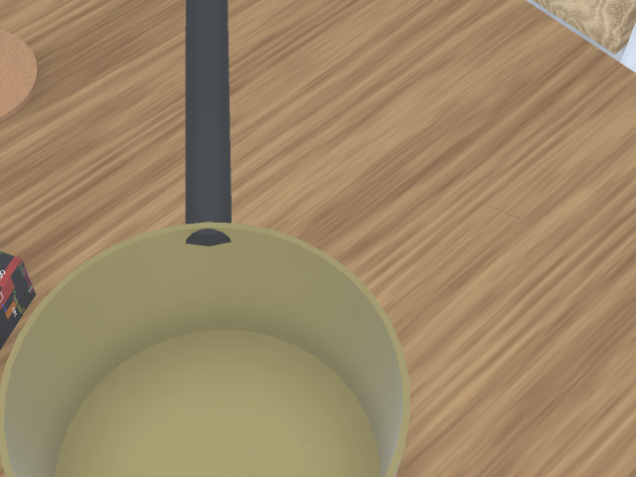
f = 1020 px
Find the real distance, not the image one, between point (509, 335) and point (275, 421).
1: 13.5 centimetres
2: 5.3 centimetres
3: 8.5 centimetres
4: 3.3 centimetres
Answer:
1
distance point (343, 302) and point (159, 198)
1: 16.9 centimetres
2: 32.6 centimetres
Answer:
1
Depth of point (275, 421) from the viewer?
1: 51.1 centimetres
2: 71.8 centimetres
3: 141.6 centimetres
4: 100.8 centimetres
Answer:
1
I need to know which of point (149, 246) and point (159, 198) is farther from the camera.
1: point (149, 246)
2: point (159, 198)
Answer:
2
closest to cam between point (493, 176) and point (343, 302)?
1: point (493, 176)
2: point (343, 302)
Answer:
2
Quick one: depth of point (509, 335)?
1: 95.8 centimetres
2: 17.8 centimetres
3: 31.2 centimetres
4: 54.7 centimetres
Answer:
4
